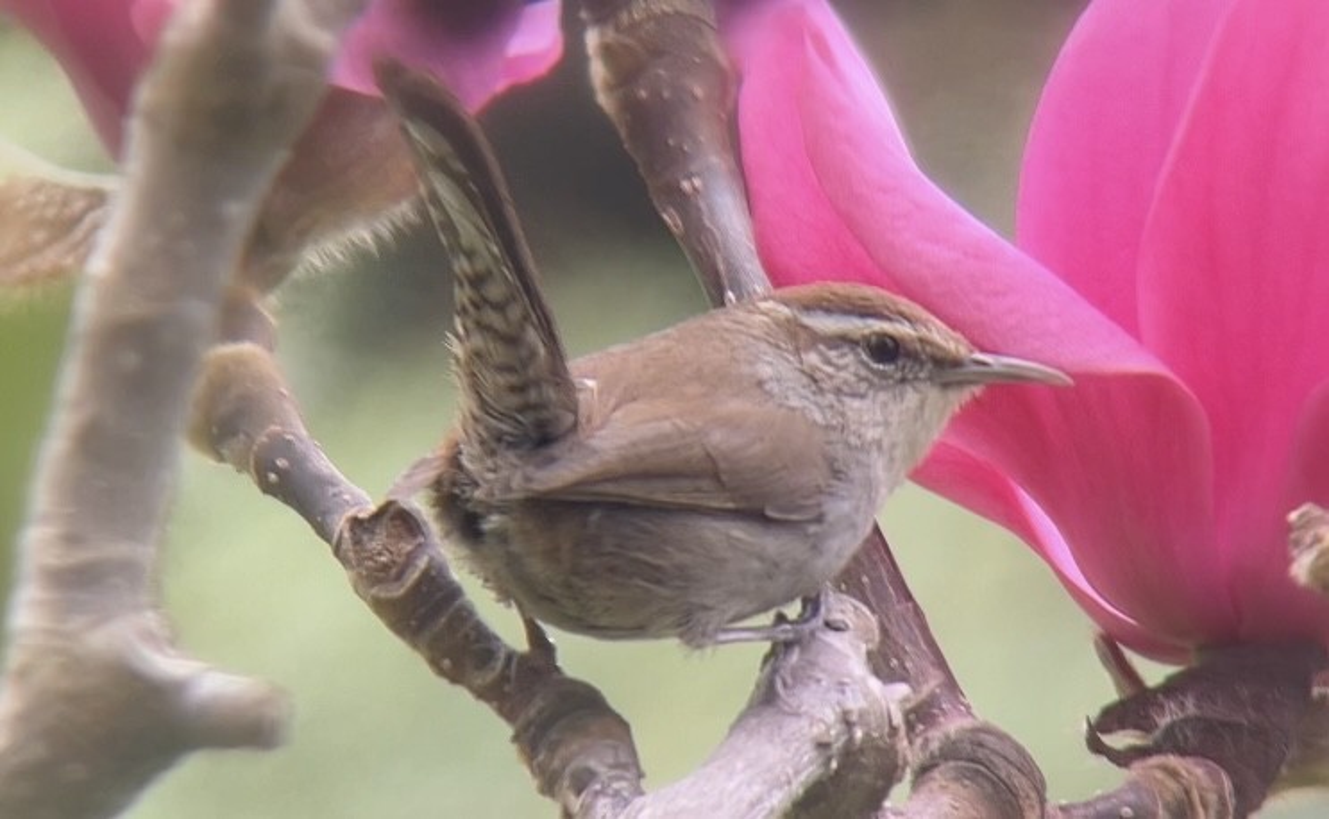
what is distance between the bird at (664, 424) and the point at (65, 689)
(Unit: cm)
15.8 centimetres.
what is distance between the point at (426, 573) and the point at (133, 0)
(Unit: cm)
6.6 centimetres.
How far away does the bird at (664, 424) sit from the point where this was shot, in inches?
13.6 inches.
